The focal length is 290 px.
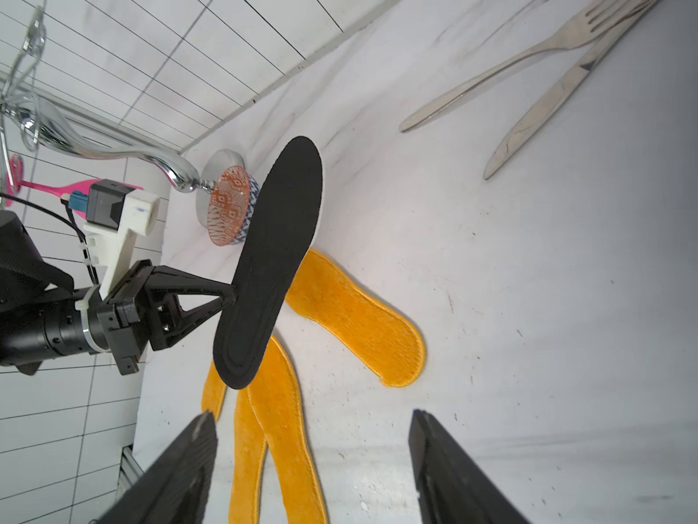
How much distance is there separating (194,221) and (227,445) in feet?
1.40

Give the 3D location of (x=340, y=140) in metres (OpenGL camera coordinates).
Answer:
(-0.013, 0.147, -0.382)

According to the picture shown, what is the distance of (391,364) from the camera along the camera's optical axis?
0.29 m

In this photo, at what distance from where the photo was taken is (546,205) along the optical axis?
0.792 feet

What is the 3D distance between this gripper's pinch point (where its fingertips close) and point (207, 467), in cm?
3.4

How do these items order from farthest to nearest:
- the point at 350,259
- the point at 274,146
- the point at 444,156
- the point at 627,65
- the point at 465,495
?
the point at 274,146
the point at 350,259
the point at 444,156
the point at 627,65
the point at 465,495

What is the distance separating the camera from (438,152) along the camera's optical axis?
11.81 inches

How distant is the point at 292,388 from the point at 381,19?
1.441 feet

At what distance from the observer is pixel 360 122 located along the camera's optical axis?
366 mm

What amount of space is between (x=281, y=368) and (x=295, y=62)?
0.46 metres

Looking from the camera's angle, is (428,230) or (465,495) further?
(428,230)

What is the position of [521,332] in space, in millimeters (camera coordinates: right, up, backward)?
(127, -50, -237)

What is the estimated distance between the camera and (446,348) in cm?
26.7

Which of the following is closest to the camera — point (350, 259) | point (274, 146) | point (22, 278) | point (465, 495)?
point (465, 495)

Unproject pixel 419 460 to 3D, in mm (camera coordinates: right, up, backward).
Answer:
(21, -58, -96)

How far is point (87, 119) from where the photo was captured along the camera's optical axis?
63.4 centimetres

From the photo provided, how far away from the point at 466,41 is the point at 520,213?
0.567ft

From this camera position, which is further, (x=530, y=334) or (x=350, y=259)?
(x=350, y=259)

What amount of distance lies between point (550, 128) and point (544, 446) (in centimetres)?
21.8

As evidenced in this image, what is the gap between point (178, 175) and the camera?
47.6 centimetres

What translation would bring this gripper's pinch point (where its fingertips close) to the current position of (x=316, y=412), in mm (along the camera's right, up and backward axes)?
(-29, -112, -244)

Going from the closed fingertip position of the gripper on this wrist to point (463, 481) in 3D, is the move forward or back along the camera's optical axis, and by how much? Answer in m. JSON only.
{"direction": "back", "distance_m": 0.024}

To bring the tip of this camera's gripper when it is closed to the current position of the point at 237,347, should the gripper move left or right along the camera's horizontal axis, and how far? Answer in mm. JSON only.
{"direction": "left", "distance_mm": 91}

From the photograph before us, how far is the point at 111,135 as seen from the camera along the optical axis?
673mm

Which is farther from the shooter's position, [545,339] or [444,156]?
[444,156]

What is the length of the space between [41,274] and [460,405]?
0.34 m

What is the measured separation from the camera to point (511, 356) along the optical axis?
239 millimetres
